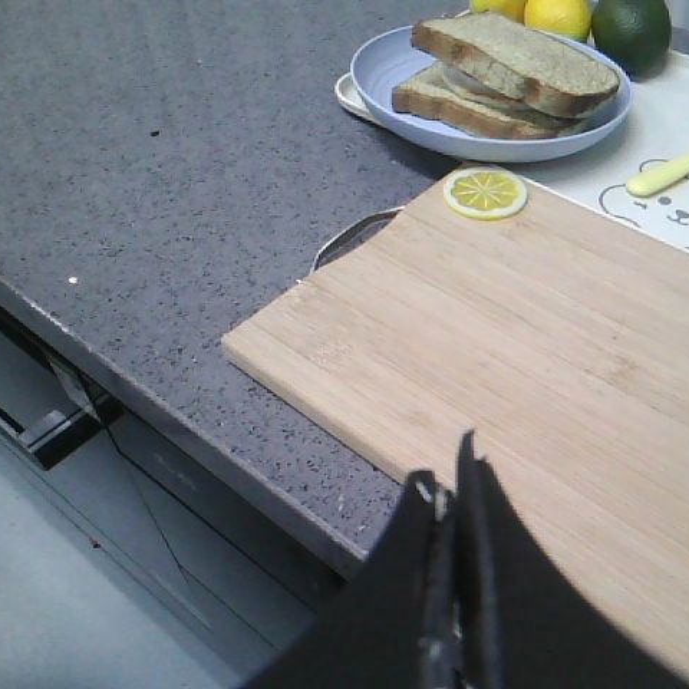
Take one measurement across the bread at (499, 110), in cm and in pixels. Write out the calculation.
Actual size ≈ 14.2 cm
Opposite edges: (402, 81), (574, 133)
Size in the image = √((574 − 402)² + (133 − 81)²) = 180 px
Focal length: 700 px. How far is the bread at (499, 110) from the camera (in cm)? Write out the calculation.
Depth = focal length × actual size / size in the image = 700 × 14.2 / 180 = 55.2 cm
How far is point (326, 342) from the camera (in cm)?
39.1
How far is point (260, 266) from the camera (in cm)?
45.7
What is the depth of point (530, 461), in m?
0.340
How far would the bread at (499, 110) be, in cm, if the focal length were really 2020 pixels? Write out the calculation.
Depth = focal length × actual size / size in the image = 2020 × 14.2 / 180 = 159.4 cm
